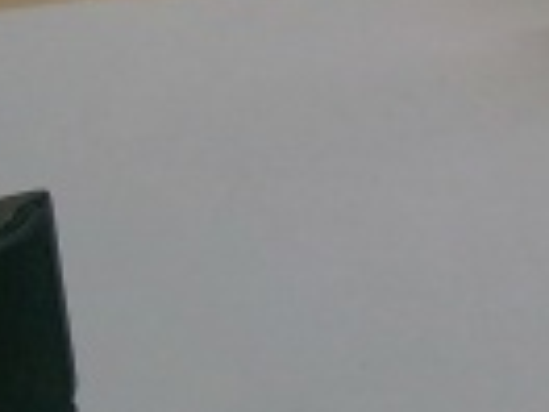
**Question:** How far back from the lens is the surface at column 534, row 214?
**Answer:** ~0.266 m

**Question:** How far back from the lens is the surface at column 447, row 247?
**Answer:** ~0.254 m

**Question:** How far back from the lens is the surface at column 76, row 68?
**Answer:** ~0.378 m

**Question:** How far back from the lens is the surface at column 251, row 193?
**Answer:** ~0.285 m

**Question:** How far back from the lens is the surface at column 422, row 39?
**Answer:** ~0.389 m

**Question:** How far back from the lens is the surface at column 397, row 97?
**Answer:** ~0.339 m

